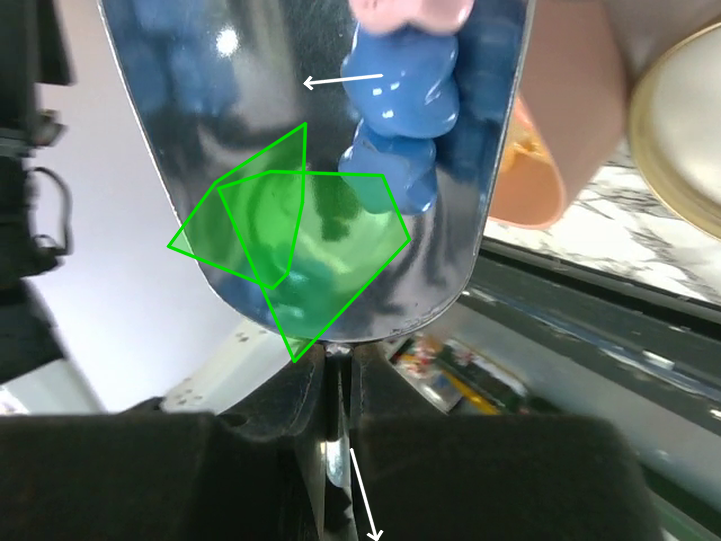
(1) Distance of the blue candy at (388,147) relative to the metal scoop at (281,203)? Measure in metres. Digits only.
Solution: 0.027
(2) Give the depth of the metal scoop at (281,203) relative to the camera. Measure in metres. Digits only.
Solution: 0.098
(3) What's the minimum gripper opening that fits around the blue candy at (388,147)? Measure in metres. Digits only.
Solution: 0.021
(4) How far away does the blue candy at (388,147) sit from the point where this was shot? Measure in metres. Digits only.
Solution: 0.088
